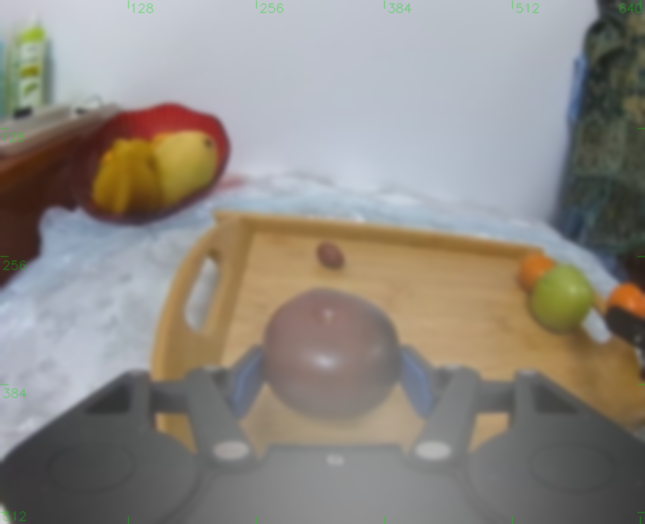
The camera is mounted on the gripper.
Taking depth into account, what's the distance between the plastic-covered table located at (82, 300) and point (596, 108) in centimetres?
91.8cm
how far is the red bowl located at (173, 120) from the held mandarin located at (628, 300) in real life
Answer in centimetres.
55.8cm
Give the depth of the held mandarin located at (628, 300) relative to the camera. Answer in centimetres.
16.4cm
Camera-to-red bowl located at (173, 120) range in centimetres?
44.1cm
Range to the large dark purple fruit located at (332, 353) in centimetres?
12.4cm
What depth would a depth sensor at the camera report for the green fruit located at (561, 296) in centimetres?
23.7cm
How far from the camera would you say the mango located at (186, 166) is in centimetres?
34.5cm
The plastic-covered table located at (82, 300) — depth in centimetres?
23.6cm
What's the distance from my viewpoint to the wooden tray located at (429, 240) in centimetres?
35.0cm
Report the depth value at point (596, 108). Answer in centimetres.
51.4cm
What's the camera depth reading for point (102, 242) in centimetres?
30.1cm
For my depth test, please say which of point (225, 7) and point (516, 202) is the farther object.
point (516, 202)
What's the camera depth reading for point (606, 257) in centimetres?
56.9cm
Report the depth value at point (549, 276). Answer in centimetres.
25.2cm
